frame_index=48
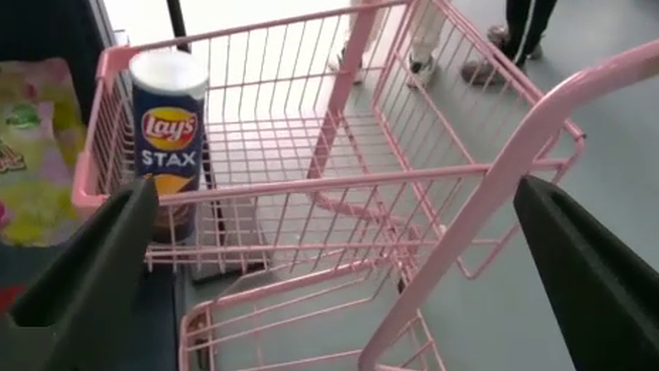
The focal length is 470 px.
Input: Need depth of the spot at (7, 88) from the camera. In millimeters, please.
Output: 603
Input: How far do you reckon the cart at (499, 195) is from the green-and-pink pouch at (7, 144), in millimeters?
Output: 563
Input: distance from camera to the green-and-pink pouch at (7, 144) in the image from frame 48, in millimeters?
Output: 547
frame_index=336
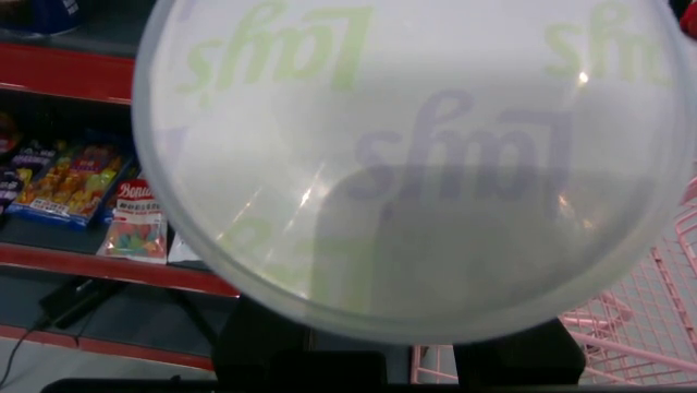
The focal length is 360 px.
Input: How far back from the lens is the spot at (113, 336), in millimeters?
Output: 949
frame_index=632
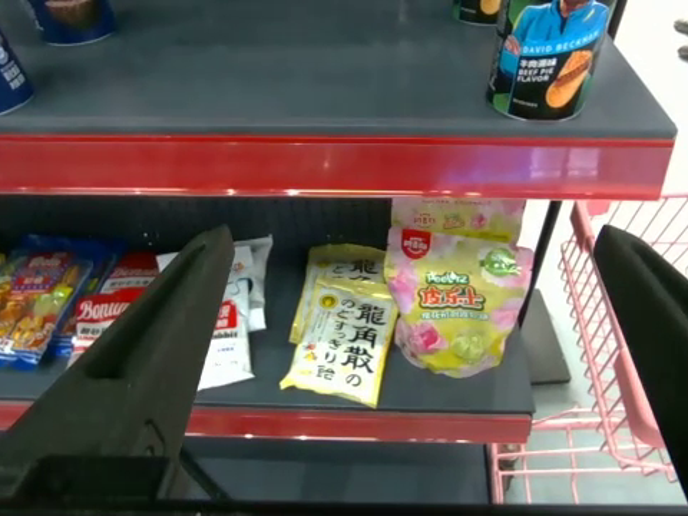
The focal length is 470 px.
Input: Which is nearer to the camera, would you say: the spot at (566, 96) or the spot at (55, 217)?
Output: spot at (566, 96)
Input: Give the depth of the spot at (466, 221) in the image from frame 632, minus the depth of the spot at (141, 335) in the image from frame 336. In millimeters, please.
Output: -348
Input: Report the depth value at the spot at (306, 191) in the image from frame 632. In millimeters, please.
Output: 322
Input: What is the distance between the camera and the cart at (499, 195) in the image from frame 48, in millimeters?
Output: 432
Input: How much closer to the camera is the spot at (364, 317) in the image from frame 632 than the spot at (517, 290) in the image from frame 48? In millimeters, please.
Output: 618
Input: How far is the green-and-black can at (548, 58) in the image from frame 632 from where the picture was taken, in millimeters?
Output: 270
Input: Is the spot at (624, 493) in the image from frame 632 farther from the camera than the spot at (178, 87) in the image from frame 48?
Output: Yes
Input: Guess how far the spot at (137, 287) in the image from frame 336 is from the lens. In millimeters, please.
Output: 1022
